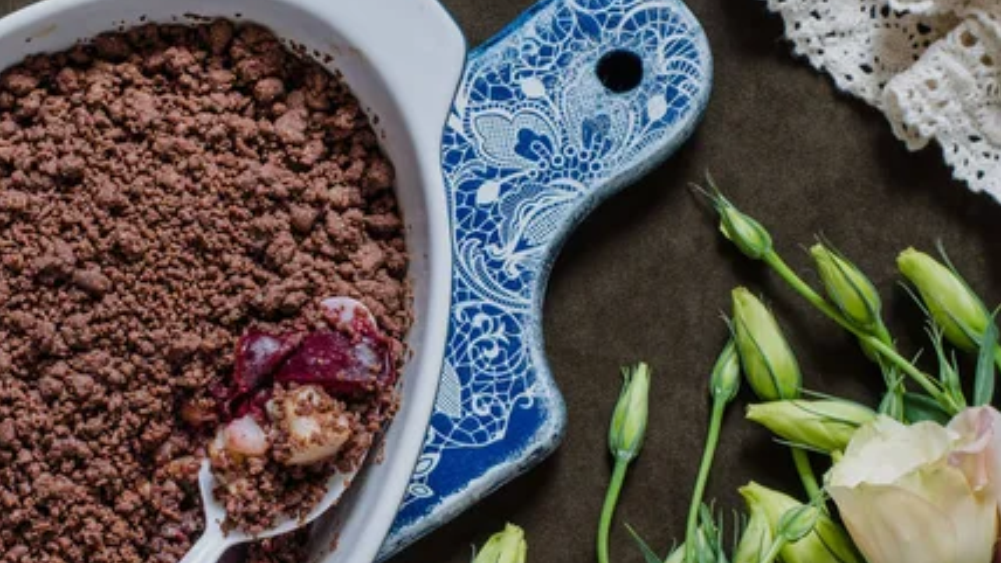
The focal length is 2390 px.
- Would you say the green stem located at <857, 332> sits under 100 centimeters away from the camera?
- Yes
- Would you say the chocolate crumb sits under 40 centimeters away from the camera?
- No
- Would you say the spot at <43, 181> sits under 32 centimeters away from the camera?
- No
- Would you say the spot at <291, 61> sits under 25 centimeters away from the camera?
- No
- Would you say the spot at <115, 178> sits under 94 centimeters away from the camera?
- Yes
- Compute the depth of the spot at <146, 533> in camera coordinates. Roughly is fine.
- 58 centimeters
